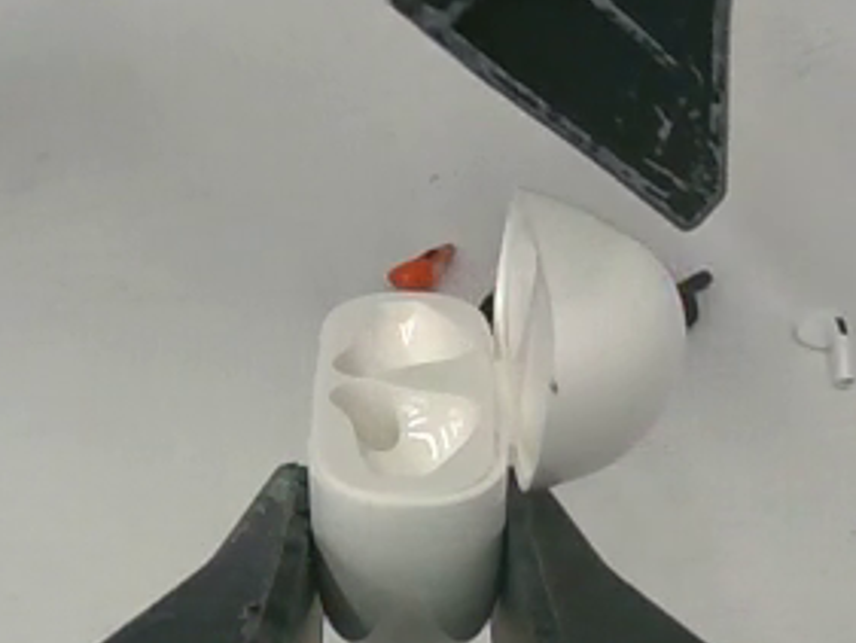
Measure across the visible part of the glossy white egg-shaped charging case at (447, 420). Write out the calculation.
Physical size ~ 4.7 cm
Edges: (326, 566), (610, 227)
Apparent size = sqrt((610 - 326)**2 + (566 - 227)**2) = 442 px
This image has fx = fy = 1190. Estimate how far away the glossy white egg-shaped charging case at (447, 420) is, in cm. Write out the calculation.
Distance from the camera = focal length * physical size / apparent size = 1190 * 4.7 / 442 = 12.7 cm
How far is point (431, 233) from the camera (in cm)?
46.3
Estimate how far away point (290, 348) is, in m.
0.418
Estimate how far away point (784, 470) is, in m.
0.380
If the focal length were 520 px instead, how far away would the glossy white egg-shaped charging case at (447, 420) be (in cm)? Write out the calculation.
Distance from the camera = focal length * physical size / apparent size = 520 * 4.7 / 442 = 5.5 cm
